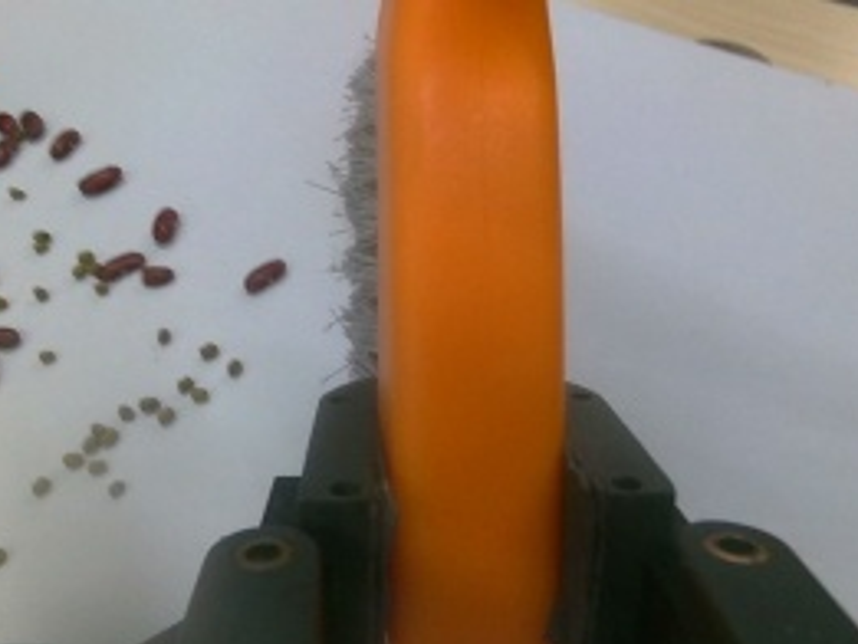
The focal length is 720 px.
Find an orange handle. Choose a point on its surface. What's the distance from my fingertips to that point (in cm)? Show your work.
Where the fingertips would meet: pixel (446, 434), depth ≈ 11.2 cm
Orange handle: pixel (471, 395), depth ≈ 8.0 cm
Ahead = object depth − fingertip depth = 8.0 − 11.2 = -3.2 cm
Right of the fingertips ≈ 0.0 cm
Down from the fingertips ≈ -0.6 cm
Distance = √(ahead² + right² + down²) = √((-3.2)² + 0.0² + (-0.6)²) = 3.3 cm
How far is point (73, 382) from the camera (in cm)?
22.7
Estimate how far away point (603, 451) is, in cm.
8.4
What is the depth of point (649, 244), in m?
0.25
